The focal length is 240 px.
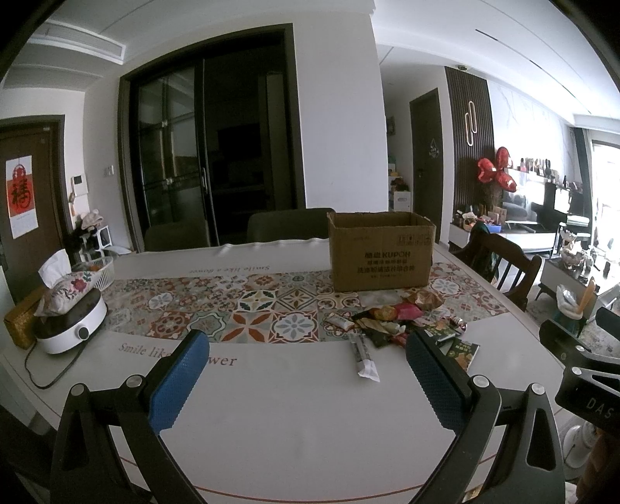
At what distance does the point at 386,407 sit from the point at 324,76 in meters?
1.783

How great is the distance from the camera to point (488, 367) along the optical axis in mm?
270

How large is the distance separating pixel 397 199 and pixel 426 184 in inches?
24.12

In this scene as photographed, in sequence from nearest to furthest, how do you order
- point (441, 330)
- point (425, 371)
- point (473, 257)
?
point (425, 371) < point (441, 330) < point (473, 257)

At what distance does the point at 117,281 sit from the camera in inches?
26.63

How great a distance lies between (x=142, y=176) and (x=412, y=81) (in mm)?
3615

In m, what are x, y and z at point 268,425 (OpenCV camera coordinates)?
(-0.048, 0.201, 0.243)

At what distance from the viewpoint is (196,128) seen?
1.476 meters

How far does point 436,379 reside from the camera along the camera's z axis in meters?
0.073

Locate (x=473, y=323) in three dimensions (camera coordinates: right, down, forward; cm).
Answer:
(32.5, 11.8, 37.3)

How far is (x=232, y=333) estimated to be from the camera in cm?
42.1

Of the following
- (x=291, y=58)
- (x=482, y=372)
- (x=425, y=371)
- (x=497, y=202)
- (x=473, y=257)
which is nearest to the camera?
(x=425, y=371)

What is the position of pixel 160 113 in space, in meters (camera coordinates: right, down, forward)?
(-1.218, -1.249, 1.405)

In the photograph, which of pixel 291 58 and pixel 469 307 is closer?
pixel 469 307

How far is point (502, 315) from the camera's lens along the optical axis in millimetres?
377

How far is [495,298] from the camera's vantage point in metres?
0.433

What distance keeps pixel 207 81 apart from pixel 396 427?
2175 millimetres

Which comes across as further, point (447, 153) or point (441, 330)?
point (447, 153)

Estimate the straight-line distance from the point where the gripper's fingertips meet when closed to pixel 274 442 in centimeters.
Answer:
20.0

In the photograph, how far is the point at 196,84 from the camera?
1325mm

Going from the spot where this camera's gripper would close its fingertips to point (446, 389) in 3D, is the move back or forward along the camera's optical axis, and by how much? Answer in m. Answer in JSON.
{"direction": "back", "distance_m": 0.066}

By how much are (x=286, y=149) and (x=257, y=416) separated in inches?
66.15

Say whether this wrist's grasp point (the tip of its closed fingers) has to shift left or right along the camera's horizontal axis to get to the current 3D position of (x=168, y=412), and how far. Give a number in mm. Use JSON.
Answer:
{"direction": "left", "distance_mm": 50}

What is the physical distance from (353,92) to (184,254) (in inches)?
58.14

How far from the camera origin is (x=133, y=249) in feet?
5.703

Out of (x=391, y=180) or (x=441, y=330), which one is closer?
(x=441, y=330)

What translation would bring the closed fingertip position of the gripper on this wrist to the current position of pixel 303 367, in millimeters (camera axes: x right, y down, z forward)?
(-6, 123, 207)
